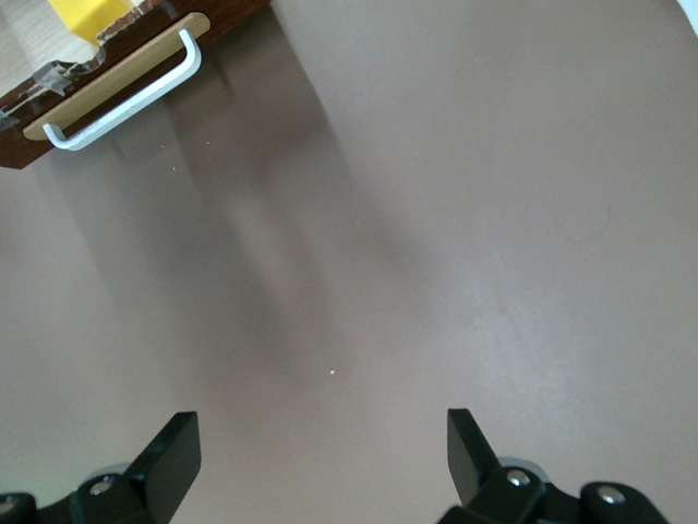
| range to the surface at x=561, y=499 | 10.3 cm |
| the surface at x=101, y=206 camera range | 53.3 cm |
| less depth (the surface at x=191, y=318 vs the surface at x=521, y=70) | The surface at x=521, y=70 |
| the surface at x=314, y=49 depth estimate | 48.0 cm |
| the surface at x=52, y=456 camera range | 54.9 cm |
